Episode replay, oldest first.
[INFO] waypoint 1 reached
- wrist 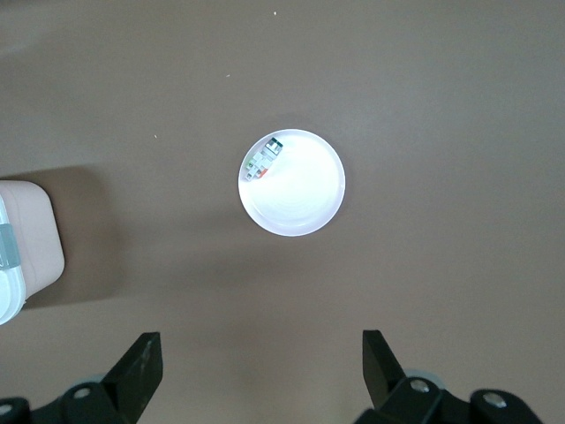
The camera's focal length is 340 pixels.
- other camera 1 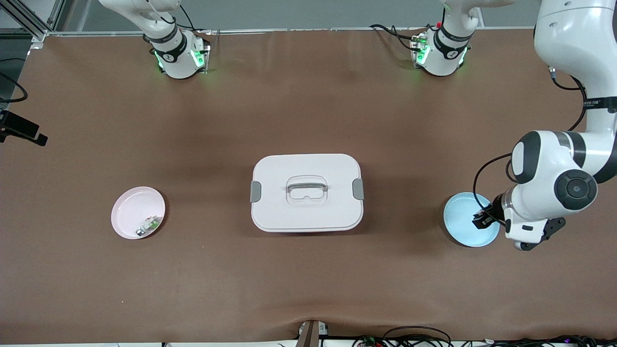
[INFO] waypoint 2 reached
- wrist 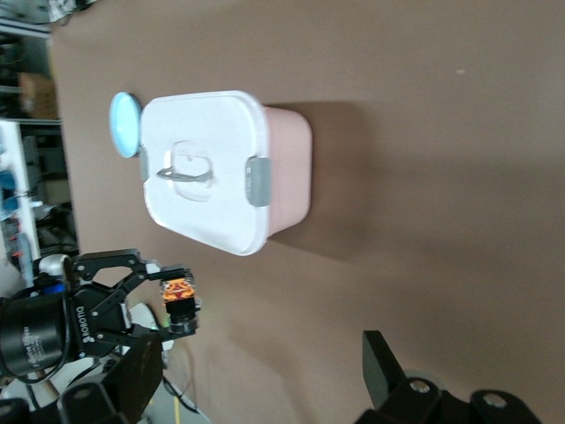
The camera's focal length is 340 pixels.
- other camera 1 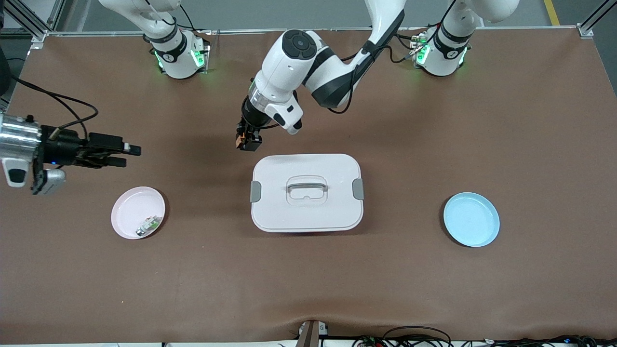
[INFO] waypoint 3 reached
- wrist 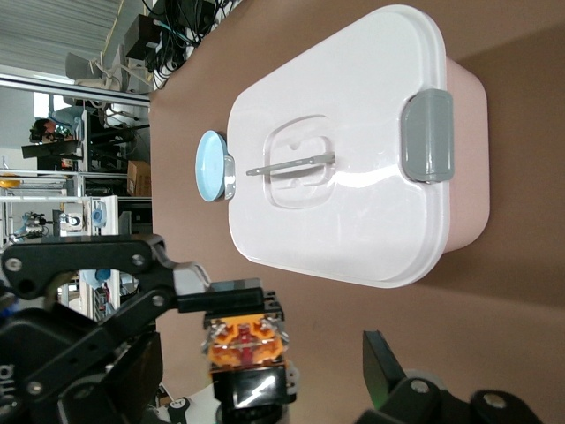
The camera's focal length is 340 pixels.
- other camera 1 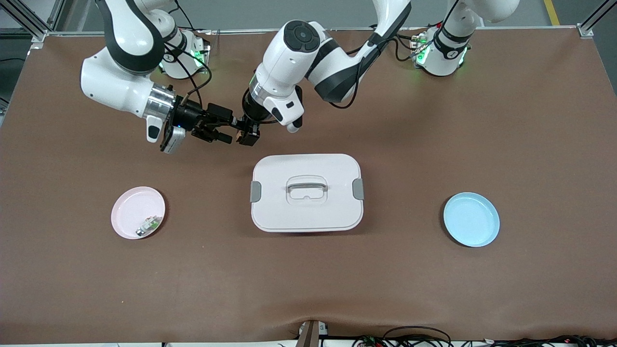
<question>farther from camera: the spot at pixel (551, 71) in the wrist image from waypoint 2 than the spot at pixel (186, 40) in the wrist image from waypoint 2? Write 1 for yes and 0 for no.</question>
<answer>0</answer>
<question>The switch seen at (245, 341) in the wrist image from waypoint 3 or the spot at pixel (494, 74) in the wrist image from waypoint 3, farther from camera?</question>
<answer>spot at pixel (494, 74) in the wrist image from waypoint 3</answer>
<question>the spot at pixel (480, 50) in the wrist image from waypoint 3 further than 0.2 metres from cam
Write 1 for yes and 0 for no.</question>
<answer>1</answer>
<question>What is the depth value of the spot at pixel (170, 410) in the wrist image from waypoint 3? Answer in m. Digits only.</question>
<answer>0.783</answer>
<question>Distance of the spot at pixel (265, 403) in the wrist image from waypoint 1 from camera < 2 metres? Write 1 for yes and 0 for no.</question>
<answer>1</answer>
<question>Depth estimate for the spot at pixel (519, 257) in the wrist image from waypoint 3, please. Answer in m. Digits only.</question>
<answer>0.336</answer>
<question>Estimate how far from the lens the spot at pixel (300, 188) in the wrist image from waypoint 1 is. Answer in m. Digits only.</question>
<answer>0.604</answer>
